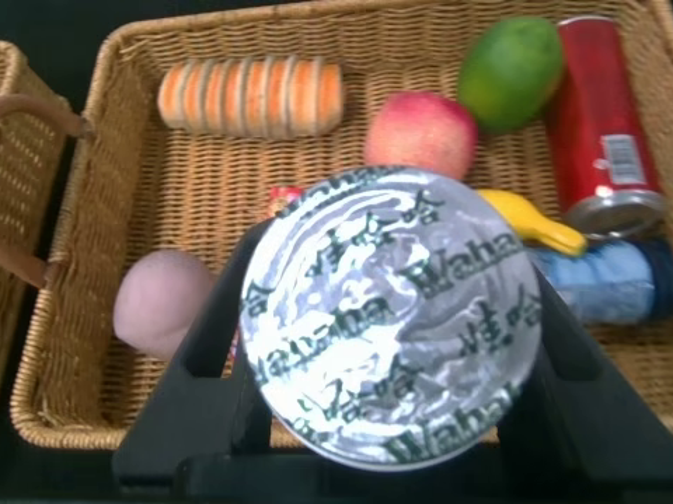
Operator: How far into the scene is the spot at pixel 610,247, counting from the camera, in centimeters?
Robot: Approx. 25.5 cm.
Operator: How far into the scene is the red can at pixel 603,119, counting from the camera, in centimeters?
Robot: Approx. 28.1 cm.
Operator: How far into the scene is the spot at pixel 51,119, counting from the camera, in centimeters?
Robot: Approx. 29.5 cm.
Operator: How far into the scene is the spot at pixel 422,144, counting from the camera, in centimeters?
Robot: Approx. 27.9 cm.
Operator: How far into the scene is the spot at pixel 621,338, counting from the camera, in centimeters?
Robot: Approx. 27.9 cm.
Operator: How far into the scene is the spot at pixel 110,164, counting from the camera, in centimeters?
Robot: Approx. 32.7 cm.
